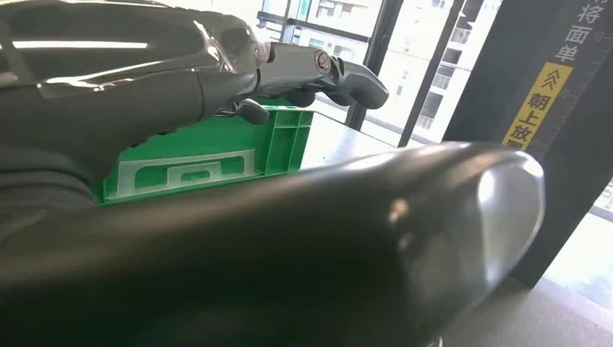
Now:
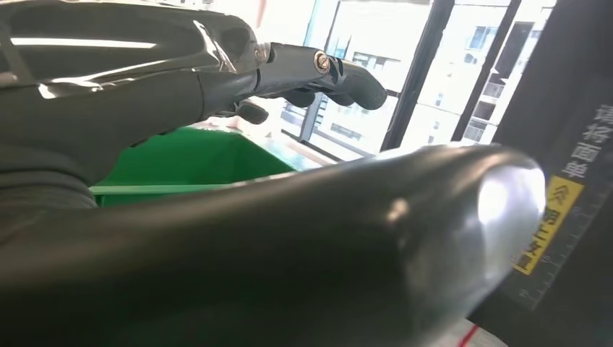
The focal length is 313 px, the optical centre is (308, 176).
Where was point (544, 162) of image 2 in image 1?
[538, 50]
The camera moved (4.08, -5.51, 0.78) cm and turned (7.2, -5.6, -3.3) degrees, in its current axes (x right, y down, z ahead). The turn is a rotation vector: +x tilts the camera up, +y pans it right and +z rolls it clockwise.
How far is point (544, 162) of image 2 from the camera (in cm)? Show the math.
Same point in image 1: (538, 50)
Lens distortion: small
With the camera's turn undone = (538, 50) rotated by (-7.2, 5.6, 3.3) degrees = (584, 100)
Parallax in y = 100 - 162 = -62 px
Pixels from centre = 100 - 176 = -76 px
Depth = (focal length · move down - pixels from centre · move ahead) / parallax = (313 · (-5.51) - (-76) · 0.78) / (-62) = (-1724.63 - (-59.28)) / (-62) = -1665.35 / (-62) = 26.9 cm
